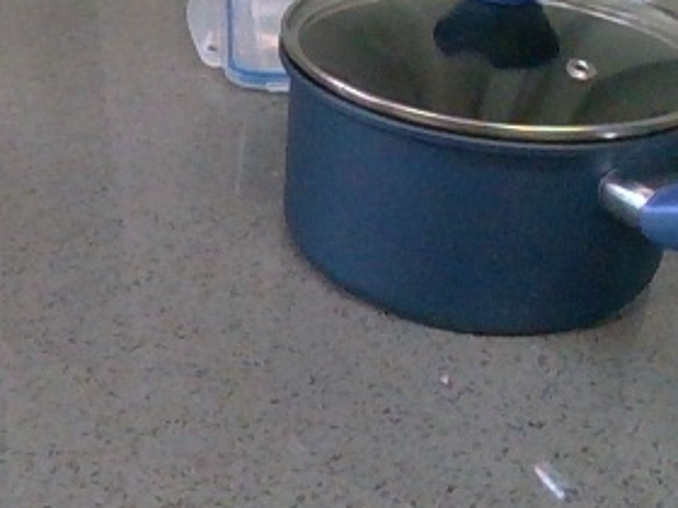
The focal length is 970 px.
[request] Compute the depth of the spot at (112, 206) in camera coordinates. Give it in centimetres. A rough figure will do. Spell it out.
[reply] Forty-three centimetres
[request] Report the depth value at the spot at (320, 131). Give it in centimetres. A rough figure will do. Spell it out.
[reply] Thirty-seven centimetres
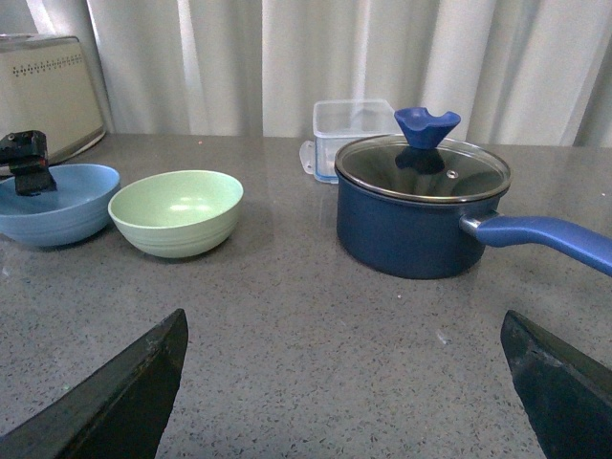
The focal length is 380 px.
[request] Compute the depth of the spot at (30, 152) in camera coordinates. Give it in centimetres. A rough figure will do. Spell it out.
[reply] Forty centimetres
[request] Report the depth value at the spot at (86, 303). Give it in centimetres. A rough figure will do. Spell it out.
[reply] Thirty-four centimetres
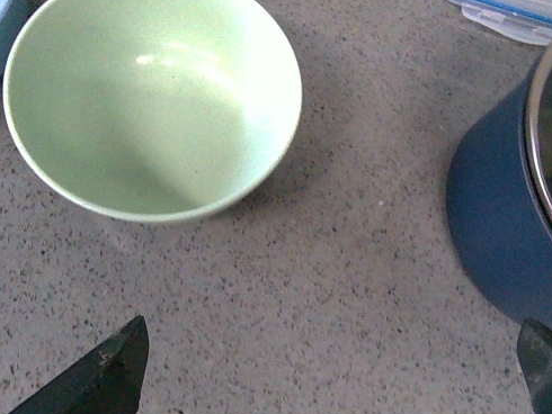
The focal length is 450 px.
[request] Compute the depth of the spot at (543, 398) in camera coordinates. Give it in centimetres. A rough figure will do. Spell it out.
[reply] Nine centimetres
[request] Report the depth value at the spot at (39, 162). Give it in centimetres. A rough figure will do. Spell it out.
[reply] Twenty centimetres
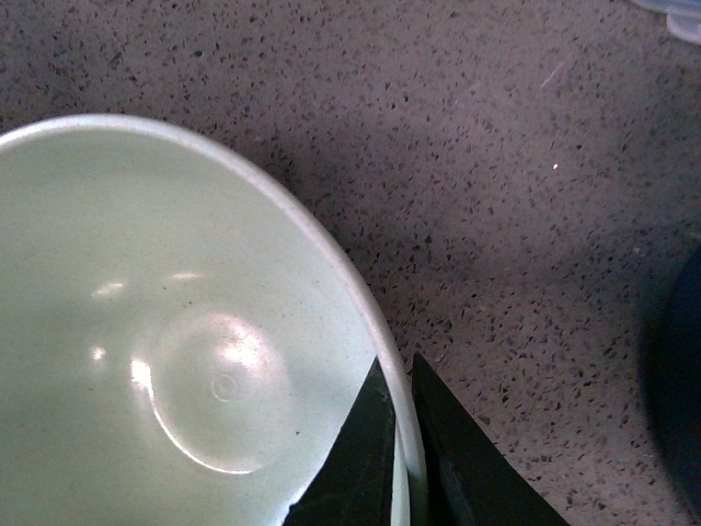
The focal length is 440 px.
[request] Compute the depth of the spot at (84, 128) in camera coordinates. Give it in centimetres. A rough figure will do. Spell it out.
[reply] Eight centimetres
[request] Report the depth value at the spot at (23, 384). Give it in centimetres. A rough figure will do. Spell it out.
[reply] Thirteen centimetres
